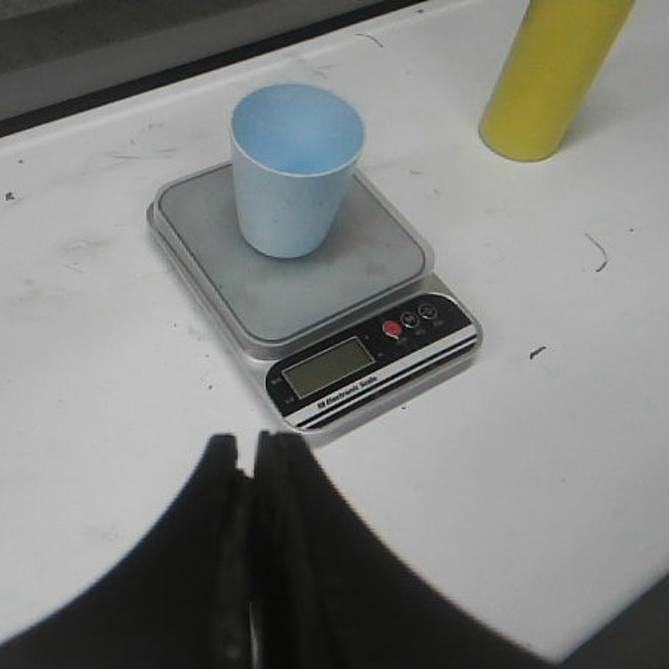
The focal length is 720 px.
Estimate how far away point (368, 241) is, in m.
0.463
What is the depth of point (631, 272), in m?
0.515
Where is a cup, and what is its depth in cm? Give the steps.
Pixel: (296, 132)
Edges: (297, 84), (297, 256)
Size in pixels = 256 − 84 = 172 px
Physical size ≈ 9.8 cm
Distance = focal length × physical size ÷ size in pixels = 720 × 9.8 ÷ 172 = 41.0 cm
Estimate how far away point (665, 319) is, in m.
0.493
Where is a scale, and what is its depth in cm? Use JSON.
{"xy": [341, 331], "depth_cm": 43.7}
